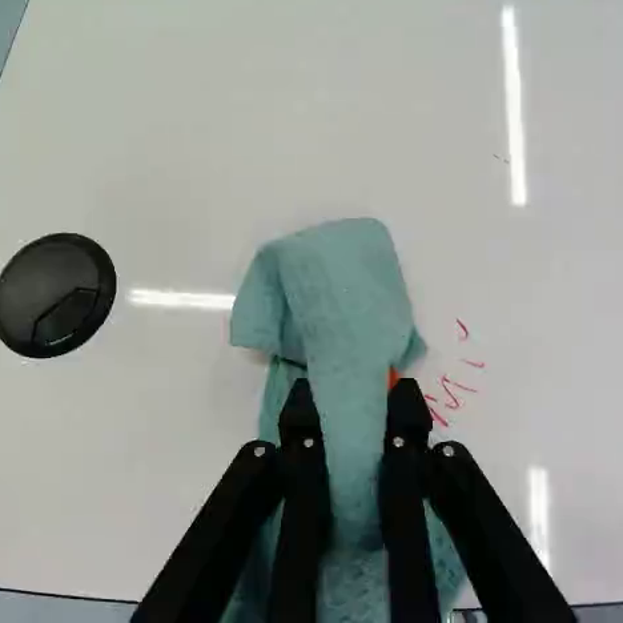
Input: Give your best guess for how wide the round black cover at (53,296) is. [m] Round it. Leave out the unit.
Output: 0.08
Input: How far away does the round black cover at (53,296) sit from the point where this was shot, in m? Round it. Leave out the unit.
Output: 0.20
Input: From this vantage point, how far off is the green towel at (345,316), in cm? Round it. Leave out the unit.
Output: 17
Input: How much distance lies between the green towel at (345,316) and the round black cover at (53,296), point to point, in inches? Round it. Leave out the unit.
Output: 7
